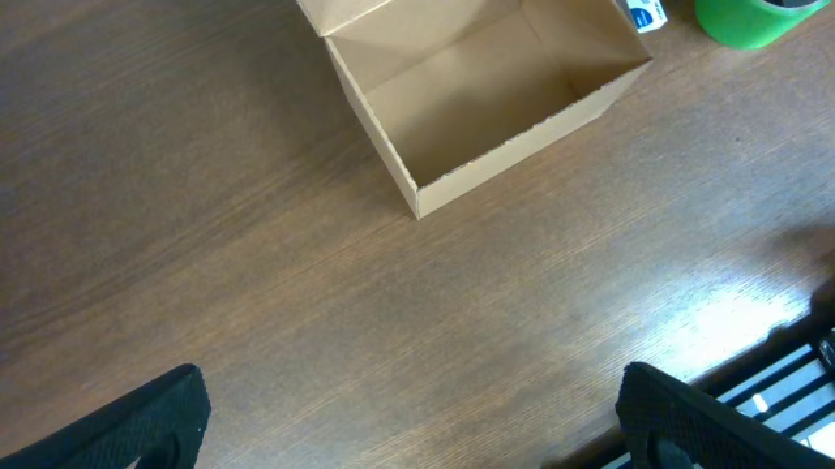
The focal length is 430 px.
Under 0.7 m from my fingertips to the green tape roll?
yes
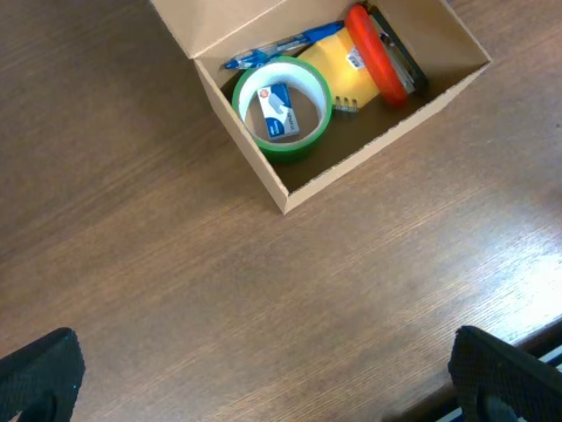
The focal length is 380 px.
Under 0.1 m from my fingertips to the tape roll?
no
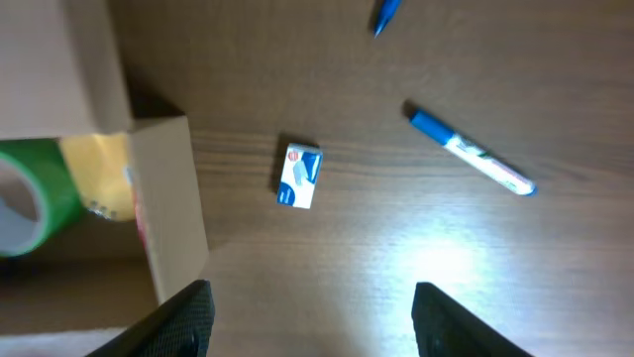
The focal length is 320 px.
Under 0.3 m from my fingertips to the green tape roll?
yes
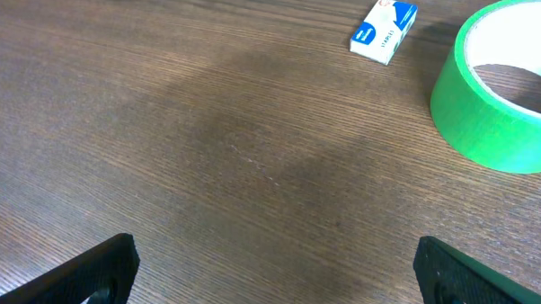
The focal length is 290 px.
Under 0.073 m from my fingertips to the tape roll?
no
